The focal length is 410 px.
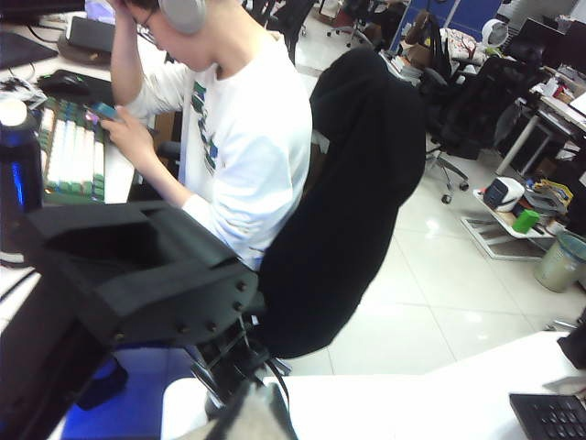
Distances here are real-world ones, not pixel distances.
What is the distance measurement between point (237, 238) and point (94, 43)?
84.7cm

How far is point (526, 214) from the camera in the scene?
2.539 meters

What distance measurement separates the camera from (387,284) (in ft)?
7.324

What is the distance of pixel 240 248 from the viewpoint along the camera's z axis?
3.219ft

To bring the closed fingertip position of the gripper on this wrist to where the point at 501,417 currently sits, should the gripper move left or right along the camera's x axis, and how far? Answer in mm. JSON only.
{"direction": "right", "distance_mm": 344}

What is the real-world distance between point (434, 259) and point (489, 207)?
0.529 metres

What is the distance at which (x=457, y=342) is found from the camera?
2.055m

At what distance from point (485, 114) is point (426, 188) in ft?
2.416

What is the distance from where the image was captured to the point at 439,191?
3350 millimetres

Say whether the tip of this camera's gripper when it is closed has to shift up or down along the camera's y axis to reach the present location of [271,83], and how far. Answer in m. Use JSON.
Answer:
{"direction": "up", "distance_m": 0.312}

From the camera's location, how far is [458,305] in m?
2.283

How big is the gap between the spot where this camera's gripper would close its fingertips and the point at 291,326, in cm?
97.9

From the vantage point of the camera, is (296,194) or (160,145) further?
(160,145)

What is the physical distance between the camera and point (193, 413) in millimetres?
558

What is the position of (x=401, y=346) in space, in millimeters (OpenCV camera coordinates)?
(462, 577, 1911)

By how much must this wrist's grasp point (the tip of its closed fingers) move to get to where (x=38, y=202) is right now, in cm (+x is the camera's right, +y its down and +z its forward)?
(-37.9, -6.6, 52.4)

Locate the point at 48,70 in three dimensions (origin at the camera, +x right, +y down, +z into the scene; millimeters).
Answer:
(-711, -425, 1174)

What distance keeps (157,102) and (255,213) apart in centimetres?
44.6

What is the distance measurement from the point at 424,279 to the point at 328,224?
5.288 ft

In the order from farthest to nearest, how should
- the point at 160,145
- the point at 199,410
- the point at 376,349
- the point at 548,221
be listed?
the point at 548,221, the point at 376,349, the point at 160,145, the point at 199,410

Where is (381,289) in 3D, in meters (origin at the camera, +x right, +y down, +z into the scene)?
(0.424, 0.359, 2.188)

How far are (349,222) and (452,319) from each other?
152.7cm

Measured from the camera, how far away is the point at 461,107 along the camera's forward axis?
3335 mm

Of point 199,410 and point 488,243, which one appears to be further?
point 488,243

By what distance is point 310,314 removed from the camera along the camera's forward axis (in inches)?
40.27

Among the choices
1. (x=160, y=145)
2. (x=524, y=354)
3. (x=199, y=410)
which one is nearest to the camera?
(x=199, y=410)
